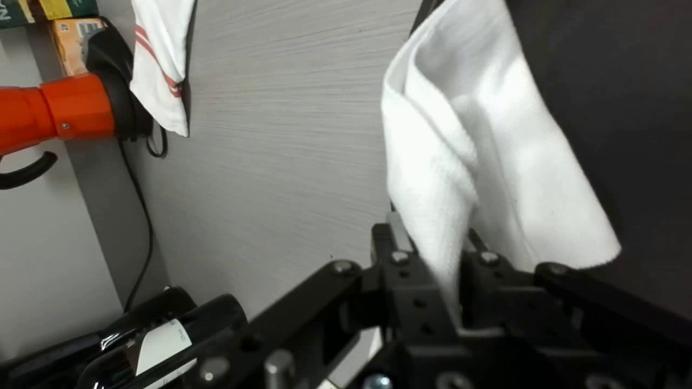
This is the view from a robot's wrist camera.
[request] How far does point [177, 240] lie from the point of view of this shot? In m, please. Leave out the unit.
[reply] 0.806
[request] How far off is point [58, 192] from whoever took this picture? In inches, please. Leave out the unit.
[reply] 36.2
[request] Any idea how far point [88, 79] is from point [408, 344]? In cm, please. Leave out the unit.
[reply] 71.6
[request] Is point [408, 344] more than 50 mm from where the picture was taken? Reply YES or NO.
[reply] YES.
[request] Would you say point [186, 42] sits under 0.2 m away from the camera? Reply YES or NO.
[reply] NO.
